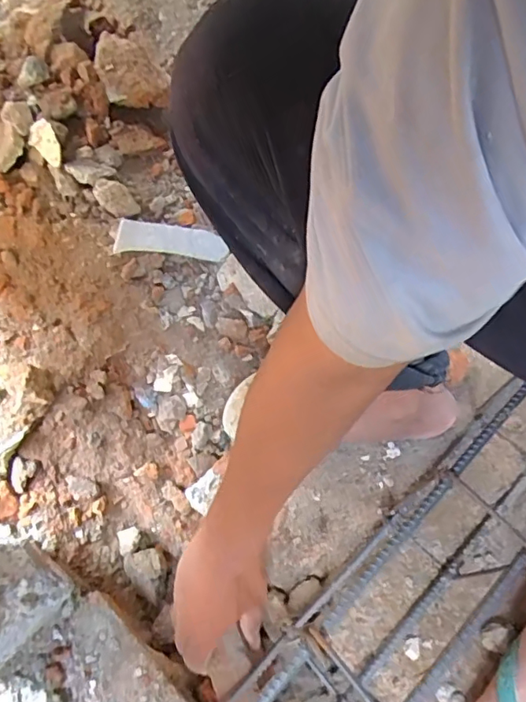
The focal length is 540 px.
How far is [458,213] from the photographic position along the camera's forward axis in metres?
0.21

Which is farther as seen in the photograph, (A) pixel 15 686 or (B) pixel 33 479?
(B) pixel 33 479

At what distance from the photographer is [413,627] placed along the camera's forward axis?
0.57 m

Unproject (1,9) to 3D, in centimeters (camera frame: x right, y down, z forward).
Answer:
(-40.1, -52.4, 81.7)

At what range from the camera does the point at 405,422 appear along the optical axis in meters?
0.60

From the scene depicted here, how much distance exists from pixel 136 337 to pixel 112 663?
366mm

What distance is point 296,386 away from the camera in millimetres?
380

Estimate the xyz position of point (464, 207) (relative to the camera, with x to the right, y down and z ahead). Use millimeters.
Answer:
(77, -55, 212)

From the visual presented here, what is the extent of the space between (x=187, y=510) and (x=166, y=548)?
0.192 feet

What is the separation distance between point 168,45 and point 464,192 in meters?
0.67

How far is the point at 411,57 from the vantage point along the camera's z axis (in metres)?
0.19

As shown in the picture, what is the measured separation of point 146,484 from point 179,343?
0.19 m

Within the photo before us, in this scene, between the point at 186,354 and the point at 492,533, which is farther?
the point at 186,354

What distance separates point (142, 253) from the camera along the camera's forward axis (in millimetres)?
666

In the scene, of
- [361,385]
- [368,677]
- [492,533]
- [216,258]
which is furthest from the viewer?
[216,258]

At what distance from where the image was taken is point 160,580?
66.3cm

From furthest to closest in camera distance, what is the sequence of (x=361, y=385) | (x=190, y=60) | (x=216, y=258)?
(x=216, y=258)
(x=361, y=385)
(x=190, y=60)

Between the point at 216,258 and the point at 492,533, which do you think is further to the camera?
the point at 216,258

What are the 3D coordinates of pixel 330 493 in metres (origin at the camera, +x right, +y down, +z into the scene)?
(0.080, 0.171, 0.657)

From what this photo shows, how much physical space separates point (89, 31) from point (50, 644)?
76.4 centimetres

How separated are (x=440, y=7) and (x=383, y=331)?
16.4cm

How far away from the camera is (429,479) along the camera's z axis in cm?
64.7

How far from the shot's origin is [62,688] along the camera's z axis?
0.55 metres
